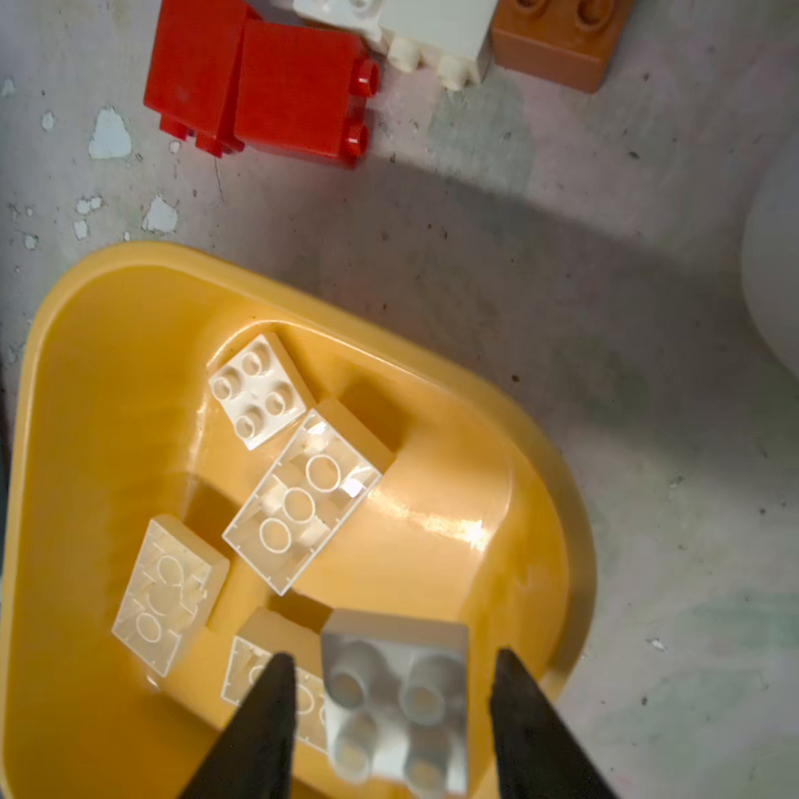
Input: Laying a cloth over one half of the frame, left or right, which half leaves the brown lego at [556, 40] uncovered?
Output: left
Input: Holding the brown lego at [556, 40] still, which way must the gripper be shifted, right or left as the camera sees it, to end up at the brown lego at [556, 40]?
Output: right
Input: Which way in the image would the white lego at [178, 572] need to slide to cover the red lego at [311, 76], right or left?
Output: right
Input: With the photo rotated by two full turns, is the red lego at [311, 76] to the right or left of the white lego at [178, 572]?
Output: right
